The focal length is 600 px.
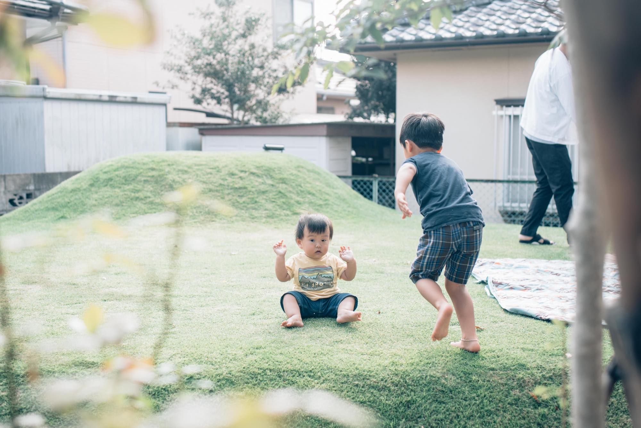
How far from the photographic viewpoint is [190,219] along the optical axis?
259 inches

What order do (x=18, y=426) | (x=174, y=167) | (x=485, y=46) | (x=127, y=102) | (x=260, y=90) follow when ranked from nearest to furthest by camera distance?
(x=18, y=426) → (x=174, y=167) → (x=485, y=46) → (x=127, y=102) → (x=260, y=90)

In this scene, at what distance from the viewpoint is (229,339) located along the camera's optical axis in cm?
266

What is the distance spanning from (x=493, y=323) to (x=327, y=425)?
1.29 meters

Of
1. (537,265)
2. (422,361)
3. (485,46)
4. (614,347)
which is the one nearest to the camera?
(614,347)

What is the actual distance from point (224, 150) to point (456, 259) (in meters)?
9.26

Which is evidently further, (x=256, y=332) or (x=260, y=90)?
(x=260, y=90)

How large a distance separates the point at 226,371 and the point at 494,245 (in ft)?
12.8

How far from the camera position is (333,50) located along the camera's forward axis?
5.98 feet

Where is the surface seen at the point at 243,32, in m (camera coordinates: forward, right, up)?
(12.93, -1.66, 3.89)

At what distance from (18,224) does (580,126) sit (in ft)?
22.9

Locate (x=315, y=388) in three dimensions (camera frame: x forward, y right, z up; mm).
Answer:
(2199, -19, -637)

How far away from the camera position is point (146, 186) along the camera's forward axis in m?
7.23

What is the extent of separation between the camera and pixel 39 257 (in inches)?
171

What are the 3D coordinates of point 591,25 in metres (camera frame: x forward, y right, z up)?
(0.54, 0.24, 0.17)

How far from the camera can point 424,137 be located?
2875mm

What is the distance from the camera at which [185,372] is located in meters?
2.23

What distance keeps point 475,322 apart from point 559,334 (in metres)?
0.40

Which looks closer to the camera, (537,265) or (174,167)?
(537,265)

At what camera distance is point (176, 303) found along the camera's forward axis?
332 cm

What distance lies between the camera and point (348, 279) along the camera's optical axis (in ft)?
10.4

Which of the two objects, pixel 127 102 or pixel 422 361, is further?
pixel 127 102

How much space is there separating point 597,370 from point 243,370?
176 centimetres
